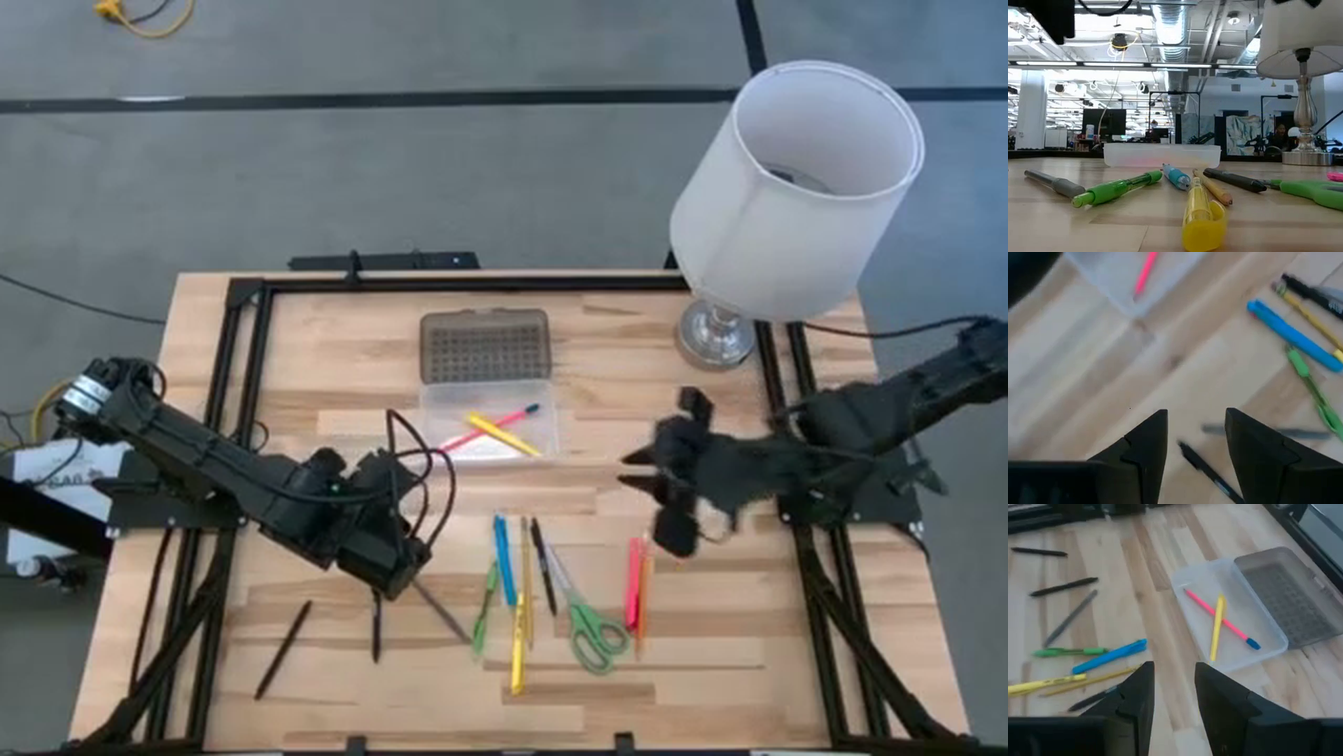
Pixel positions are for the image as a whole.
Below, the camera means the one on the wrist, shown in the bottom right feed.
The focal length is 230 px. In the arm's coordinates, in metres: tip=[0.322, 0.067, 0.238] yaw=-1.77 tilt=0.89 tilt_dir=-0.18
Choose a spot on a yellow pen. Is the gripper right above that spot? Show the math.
Yellow pen: pixel (1216, 630)
Where the gripper would land: (1163, 734)
Error right in the image ≈ 0.096 m
Error up in the image ≈ 0.168 m
Image right, in the arm's axes = (cos(yaw), sin(yaw)) = (cos(-1.77), sin(-1.77)) = (-0.198, -0.980)
Image up, in the arm's axes = (-sin(yaw), cos(yaw)) = (0.980, -0.198)
Move = error right × image right + error up × image up = 0.096 × (-0.198, -0.980) + 0.168 × (0.980, -0.198) = (0.146, -0.127) m
New position = tip + move = (0.322, 0.067) + (0.146, -0.127) = (0.468, -0.060) m
Distance to move = √(0.146² + (-0.127)²) = 0.194 m
Lined up (within 0.02 m)? 0.194 ≥ 0.02, so no
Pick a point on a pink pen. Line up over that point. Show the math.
Pink pen: pixel (1232, 628)
Where the gripper would land: (1163, 734)
Error right in the image ≈ 0.125 m
Error up in the image ≈ 0.172 m
Image right, in the arm's axes = (cos(yaw), sin(yaw)) = (cos(-1.77), sin(-1.77)) = (-0.198, -0.980)
Image up, in the arm's axes = (-sin(yaw), cos(yaw)) = (0.980, -0.198)
Move = error right × image right + error up × image up = 0.125 × (-0.198, -0.980) + 0.172 × (0.980, -0.198) = (0.144, -0.157) m
New position = tip + move = (0.322, 0.067) + (0.144, -0.157) = (0.466, -0.090) m
Distance to move = √(0.144² + (-0.157)²) = 0.213 m
Lined up before moving (within 0.02 m)? 0.213 ≥ 0.02, so no
